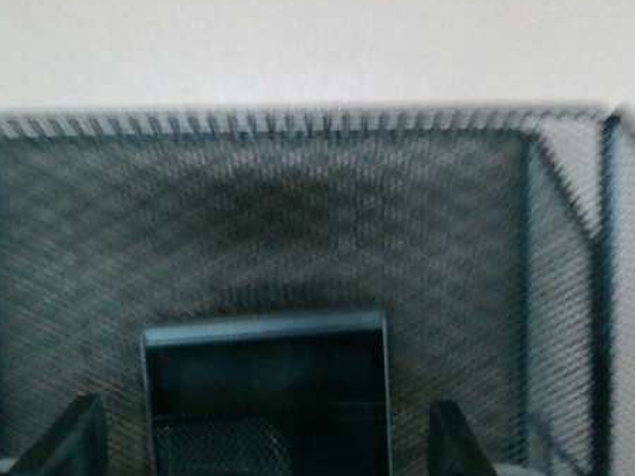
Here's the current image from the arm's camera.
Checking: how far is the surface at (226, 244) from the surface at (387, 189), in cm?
About 7.7 cm.
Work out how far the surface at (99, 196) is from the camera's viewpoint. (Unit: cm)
About 23.8 cm.
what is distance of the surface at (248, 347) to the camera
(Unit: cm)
About 18.7 cm.
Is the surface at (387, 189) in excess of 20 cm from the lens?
Yep.
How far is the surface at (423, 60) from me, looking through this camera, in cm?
About 24.5 cm.
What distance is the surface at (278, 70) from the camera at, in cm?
About 23.9 cm.
